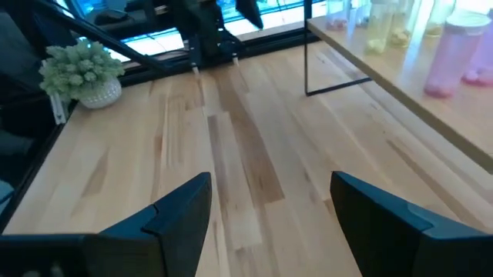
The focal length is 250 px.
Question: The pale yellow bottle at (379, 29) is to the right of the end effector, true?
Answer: Yes

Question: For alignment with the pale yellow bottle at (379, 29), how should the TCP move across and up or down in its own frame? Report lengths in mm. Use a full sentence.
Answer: To center the pale yellow bottle at (379, 29) on the tool axis, the gripper moves 132 mm right and 74 mm up.

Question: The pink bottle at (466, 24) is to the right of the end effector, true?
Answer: Yes

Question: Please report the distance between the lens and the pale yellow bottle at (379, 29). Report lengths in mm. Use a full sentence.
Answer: Along the camera's viewing axis, the pale yellow bottle at (379, 29) is 277 mm out.

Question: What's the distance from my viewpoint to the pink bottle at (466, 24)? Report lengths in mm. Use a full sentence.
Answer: From the viewpoint of this photo, the pink bottle at (466, 24) is 180 mm away.

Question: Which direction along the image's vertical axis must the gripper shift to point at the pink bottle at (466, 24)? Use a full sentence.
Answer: The gripper, to aim squarely at the pink bottle at (466, 24), must move in the image up.

